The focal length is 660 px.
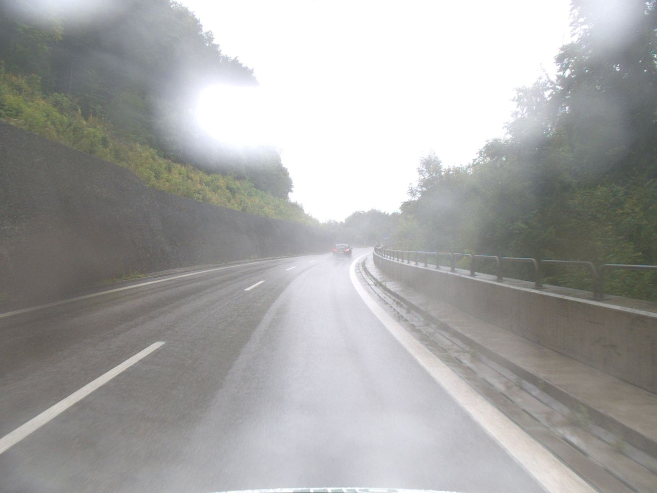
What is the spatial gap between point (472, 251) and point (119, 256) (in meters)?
17.7

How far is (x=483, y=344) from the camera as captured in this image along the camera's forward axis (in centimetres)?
965

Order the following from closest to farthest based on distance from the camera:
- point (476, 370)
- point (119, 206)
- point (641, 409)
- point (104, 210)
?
point (641, 409), point (476, 370), point (104, 210), point (119, 206)

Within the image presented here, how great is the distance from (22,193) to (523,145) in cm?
1755

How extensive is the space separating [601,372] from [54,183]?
20.1 meters

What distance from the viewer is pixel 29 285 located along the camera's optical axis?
1834cm

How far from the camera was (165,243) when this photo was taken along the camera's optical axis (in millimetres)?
35022

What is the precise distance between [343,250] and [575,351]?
5737cm

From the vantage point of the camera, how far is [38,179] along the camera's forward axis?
836 inches

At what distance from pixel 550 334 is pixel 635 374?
7.33 feet

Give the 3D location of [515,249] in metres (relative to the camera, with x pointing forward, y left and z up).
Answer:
(23.49, -6.59, -0.11)

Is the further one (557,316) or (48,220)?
(48,220)

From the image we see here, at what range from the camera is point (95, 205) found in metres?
26.3

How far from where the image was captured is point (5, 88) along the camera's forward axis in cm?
3314

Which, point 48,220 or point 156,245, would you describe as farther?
point 156,245

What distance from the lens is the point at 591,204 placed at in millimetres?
24879

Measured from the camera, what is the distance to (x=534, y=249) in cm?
2354

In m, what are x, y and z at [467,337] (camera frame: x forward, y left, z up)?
(10.63, -2.20, -1.39)

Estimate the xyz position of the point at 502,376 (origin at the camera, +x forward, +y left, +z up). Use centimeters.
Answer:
(796, -207, -148)

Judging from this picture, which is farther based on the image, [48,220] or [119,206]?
[119,206]

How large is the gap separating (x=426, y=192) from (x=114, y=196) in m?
30.1

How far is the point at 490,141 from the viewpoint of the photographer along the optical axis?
83.4 feet

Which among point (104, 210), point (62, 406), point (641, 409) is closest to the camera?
point (641, 409)
